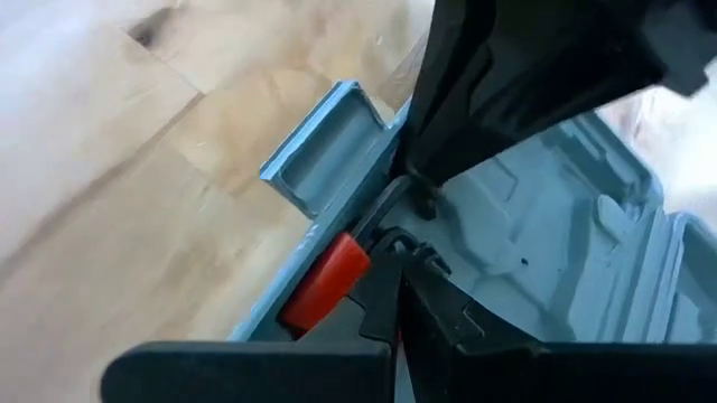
lens-to-red handle at column 327, row 278 distance:
10 cm
point column 122, row 72 camera range:
11 cm
point column 436, row 59 depth:
10 cm
viewer distance to point column 620, row 172:
17 cm
depth at point column 98, row 314:
10 cm
nearer of point column 137, row 187 and point column 444, row 252:
Point column 137, row 187
